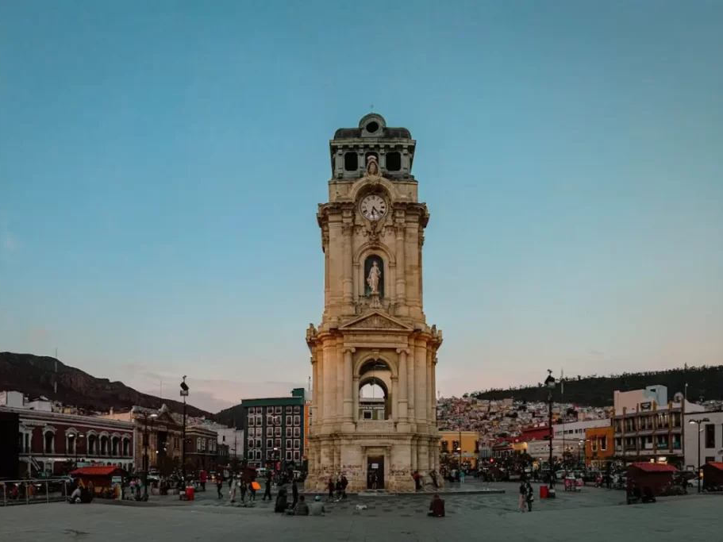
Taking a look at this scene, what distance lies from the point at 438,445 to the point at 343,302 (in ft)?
46.3

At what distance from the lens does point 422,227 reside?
6924cm

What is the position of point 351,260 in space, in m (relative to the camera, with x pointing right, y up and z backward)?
(-0.79, 0.80, -66.71)

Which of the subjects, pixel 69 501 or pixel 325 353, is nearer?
pixel 69 501

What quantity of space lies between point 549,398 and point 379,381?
22.3 meters

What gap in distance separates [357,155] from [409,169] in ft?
14.7

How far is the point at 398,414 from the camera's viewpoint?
62.6 meters

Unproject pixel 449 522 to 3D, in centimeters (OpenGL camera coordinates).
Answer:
(343, -980, -3354)

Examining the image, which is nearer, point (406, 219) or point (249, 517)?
point (249, 517)

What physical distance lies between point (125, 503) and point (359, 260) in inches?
1094

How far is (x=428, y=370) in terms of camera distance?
6780cm

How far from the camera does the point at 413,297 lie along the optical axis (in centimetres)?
6669

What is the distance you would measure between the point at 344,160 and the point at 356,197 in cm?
543

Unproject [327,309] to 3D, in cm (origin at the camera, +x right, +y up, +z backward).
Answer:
(-263, -294, -6661)

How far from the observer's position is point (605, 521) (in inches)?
1248

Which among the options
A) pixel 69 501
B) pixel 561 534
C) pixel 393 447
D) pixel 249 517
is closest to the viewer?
pixel 561 534

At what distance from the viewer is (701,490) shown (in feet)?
180

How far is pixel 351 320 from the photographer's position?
6346cm

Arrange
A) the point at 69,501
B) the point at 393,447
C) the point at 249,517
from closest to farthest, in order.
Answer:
the point at 249,517 < the point at 69,501 < the point at 393,447

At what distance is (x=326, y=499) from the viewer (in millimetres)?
52792

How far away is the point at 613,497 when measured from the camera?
170 feet

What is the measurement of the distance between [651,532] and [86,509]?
80.3 ft

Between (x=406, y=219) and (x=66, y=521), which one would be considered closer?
(x=66, y=521)
